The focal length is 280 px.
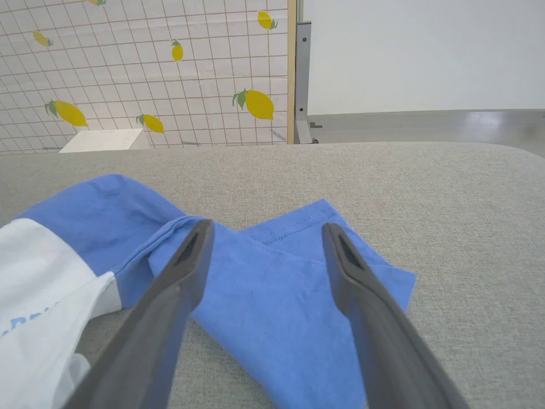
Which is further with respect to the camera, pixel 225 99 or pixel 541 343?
pixel 225 99

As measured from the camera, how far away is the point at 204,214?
25.5 cm

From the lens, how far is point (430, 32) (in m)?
0.852

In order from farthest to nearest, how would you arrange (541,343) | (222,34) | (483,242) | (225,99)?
(225,99) → (222,34) → (483,242) → (541,343)

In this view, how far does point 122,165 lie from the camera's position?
327mm

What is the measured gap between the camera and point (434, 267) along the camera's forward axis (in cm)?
21.6

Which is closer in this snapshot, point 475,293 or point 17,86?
point 475,293

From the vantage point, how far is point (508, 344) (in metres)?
0.176

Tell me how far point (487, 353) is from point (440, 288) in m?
0.046

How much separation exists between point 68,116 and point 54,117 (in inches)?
1.99

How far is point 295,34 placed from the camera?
0.693 m

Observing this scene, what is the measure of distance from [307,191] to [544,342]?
200 millimetres

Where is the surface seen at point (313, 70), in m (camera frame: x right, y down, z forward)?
(0.134, -0.443, 0.924)

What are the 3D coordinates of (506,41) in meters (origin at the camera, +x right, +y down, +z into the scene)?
(0.731, -0.507, 0.869)

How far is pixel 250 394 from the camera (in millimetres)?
152

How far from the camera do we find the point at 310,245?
0.712ft

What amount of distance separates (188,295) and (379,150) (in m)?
0.320

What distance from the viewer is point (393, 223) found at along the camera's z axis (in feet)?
0.816

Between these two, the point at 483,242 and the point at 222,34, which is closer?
the point at 483,242

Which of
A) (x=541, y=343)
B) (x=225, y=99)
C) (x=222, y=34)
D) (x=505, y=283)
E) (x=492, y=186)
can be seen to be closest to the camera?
(x=541, y=343)

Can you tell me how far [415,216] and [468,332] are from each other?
10.4cm

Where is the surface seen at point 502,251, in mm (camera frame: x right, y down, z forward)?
(187, 38, 232)

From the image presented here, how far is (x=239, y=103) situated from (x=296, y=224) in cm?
66.0
